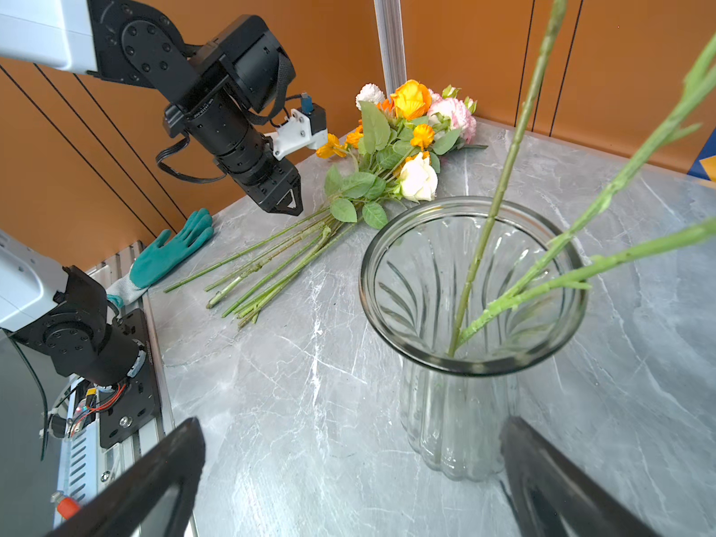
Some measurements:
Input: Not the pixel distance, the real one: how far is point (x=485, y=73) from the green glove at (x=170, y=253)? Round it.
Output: approx 28 in
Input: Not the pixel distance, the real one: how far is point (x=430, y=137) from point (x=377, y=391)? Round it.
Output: approx 15 in
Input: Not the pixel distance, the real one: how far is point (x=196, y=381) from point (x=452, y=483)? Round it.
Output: approx 13 in
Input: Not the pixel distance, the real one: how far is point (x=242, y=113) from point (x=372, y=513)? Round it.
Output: approx 15 in
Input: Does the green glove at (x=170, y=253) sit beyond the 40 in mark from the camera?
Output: no
